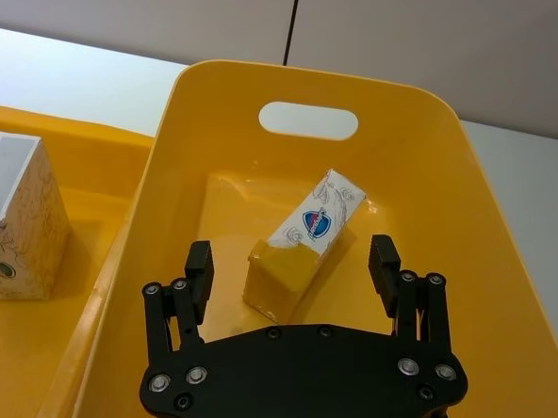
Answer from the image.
1. Please tell me the depth of the spot at pixel (441,89) as seen from the camera. Measure in centimetres.
~40.8 centimetres.
2. Camera-wise, the spot at pixel (101,11) or the spot at pixel (130,347), which is closer?
The spot at pixel (130,347).
3. how far away is the spot at pixel (101,11) from the spot at pixel (441,89)
Measure in centimetres.
~39.1 centimetres.
4. Find the depth of the spot at pixel (15,19). Measure in centimetres.
~43.9 centimetres.
